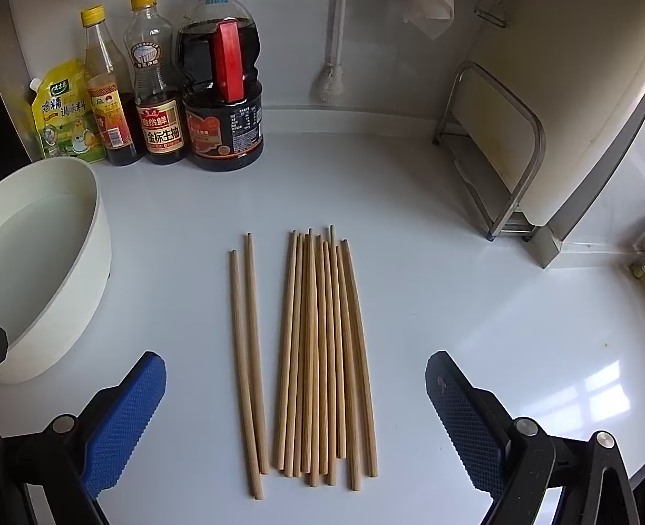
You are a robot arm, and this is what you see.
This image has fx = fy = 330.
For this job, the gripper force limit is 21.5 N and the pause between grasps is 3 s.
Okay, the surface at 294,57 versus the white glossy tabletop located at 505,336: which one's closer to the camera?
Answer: the white glossy tabletop located at 505,336
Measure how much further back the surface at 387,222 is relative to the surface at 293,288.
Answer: about 7 cm
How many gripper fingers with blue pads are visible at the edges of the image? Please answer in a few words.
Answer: Two gripper fingers
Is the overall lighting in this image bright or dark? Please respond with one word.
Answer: Bright
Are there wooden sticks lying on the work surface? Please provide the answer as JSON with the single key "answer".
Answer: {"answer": "yes"}
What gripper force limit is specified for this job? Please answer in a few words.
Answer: 21.5 N
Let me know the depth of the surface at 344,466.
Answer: about 22 cm
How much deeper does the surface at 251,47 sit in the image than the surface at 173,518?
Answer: about 13 cm
